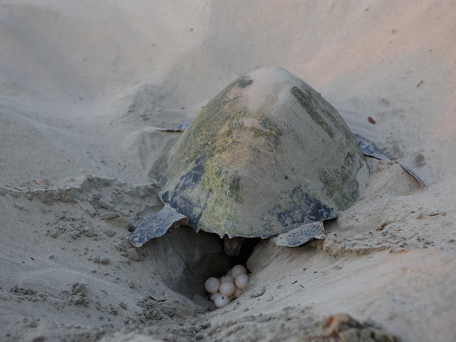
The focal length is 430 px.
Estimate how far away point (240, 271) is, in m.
2.846
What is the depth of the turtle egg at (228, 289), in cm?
269.3
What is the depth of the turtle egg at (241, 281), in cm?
268.4
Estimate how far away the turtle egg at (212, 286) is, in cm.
278.9
